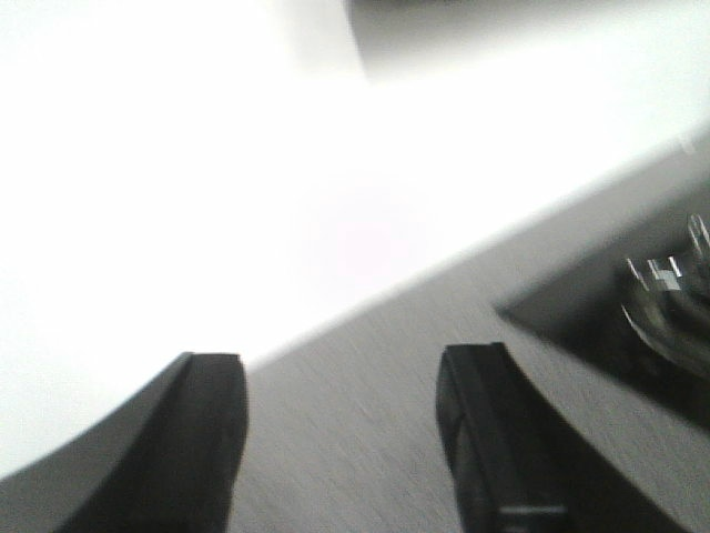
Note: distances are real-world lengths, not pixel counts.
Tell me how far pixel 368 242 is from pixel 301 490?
0.28 metres

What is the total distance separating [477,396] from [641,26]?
2.943 feet

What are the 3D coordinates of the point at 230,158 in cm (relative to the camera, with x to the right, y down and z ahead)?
(-10.0, -7.6, 49.3)

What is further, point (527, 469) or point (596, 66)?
point (596, 66)

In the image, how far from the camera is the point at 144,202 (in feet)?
1.50

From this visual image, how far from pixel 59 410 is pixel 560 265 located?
594 mm

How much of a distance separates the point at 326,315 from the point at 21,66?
38.5 centimetres

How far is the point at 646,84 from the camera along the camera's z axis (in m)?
0.88

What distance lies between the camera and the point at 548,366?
550 millimetres

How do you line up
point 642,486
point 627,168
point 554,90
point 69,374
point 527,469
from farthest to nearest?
point 627,168 → point 554,90 → point 69,374 → point 642,486 → point 527,469

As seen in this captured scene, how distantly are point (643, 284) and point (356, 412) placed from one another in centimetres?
38.2

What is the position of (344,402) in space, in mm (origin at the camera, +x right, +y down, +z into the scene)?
(3, 153, 527)

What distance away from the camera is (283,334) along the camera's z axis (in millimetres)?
600

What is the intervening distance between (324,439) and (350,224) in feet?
0.76

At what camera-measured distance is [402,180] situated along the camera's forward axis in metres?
0.64

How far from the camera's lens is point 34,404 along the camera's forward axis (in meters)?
0.46

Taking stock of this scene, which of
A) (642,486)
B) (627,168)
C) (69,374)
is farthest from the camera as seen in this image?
(627,168)

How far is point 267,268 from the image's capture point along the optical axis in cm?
55.9

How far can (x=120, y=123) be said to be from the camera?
0.43 metres

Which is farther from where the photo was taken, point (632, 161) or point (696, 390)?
point (632, 161)

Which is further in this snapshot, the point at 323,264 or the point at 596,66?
the point at 596,66

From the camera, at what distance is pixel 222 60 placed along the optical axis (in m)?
0.46

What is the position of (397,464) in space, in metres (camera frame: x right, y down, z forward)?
(0.047, 0.184, 0.457)
